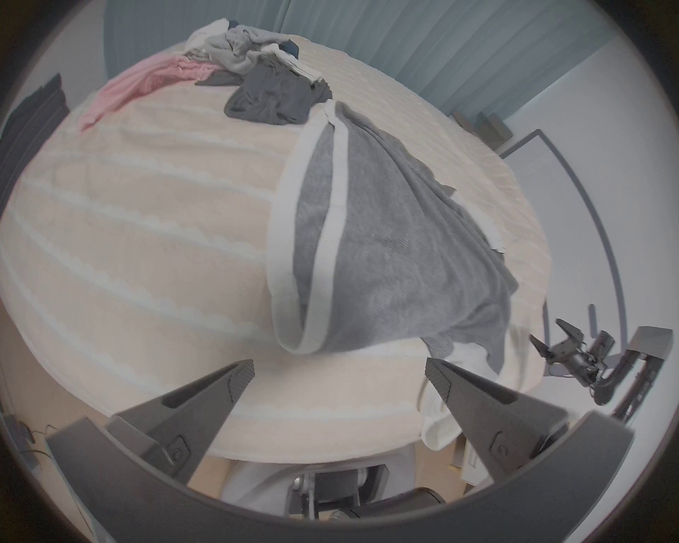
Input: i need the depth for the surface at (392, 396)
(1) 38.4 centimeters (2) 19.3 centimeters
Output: 2
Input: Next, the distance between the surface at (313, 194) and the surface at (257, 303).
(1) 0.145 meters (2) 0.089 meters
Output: 1
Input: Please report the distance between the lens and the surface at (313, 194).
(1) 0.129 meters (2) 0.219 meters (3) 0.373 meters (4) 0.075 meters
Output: 2
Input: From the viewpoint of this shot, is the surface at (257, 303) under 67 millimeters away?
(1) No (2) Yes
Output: 1
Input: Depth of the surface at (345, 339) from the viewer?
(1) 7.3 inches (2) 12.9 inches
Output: 1
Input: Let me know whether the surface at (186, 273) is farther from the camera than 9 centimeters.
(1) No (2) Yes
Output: 2
